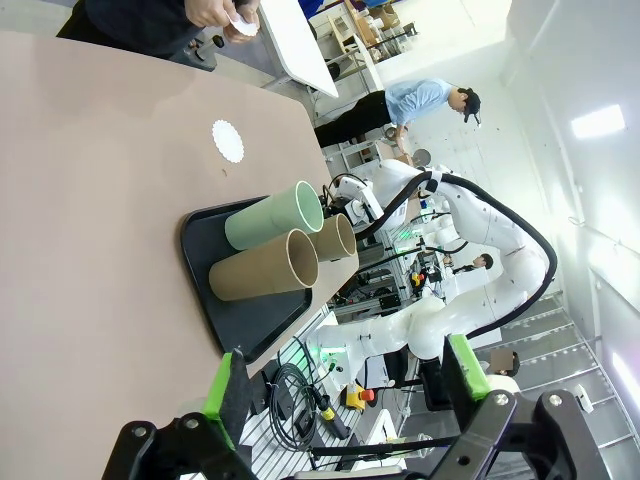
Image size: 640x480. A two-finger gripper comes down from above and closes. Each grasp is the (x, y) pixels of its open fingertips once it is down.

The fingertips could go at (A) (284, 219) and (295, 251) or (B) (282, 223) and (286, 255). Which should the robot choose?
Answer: B

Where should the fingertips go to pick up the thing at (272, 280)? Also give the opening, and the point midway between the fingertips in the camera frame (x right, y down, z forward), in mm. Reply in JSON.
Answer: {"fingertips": [[268, 237], [290, 295]], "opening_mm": 90, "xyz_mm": [-58, 32, 510]}

